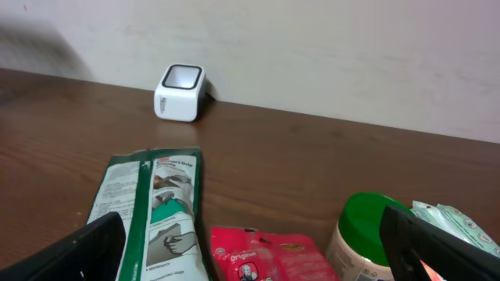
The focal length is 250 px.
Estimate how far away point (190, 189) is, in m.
0.319
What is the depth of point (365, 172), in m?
0.423
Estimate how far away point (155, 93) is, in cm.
50.2
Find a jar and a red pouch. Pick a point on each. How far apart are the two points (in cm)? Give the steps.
Jar: pixel (356, 257), depth ≈ 21.6 cm
Red pouch: pixel (258, 256), depth ≈ 23.0 cm
Difference in the image plane ≈ 8.4 cm
Depth difference = 23.0 − 21.6 = 1.4 cm
Straight-line distance = √(difference in the image plane² + depth difference²) = √(8.4² + 1.4²) = 8.5 cm
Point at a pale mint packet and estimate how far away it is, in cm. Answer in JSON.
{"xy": [441, 215], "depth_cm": 28.1}
